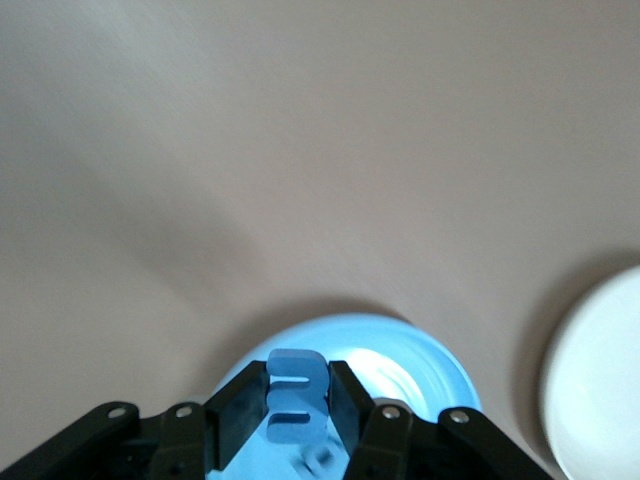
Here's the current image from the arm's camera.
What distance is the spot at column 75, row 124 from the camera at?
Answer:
0.218 m
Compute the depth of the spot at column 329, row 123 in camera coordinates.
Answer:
0.248 m
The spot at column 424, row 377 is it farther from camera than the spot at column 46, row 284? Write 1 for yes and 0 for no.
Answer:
1
